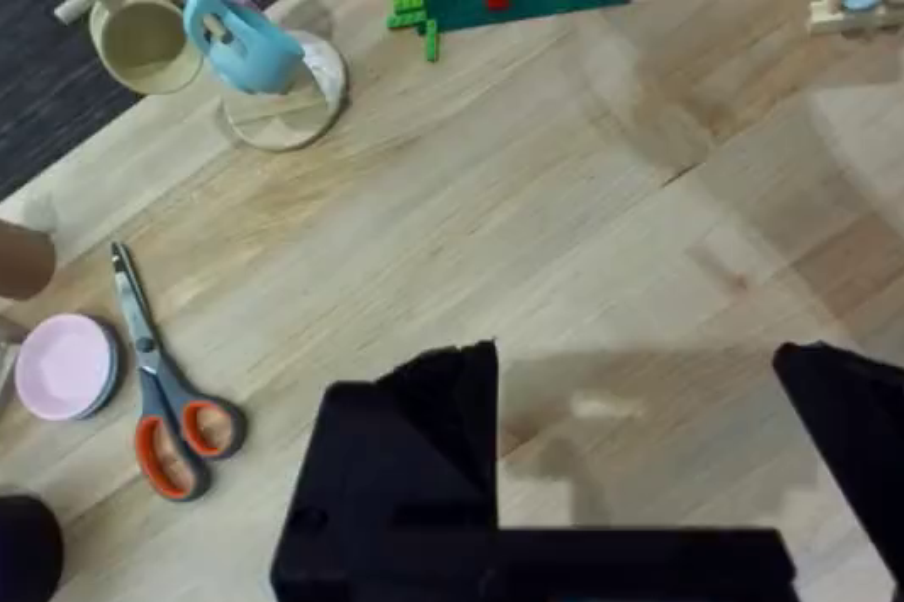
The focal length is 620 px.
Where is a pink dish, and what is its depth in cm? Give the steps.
Position in the image: (63, 367)
Edge pixels: (69, 314), (69, 419)
Span in the image = 419 - 314 = 105 px
True span: about 7.9 cm
Depth = focal length * true span / span in the image = 620 * 7.9 / 105 = 46.6 cm
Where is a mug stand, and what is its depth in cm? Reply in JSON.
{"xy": [284, 121], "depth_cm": 47.6}
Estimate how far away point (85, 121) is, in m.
1.558
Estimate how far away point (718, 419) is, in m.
0.389
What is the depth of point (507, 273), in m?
0.431
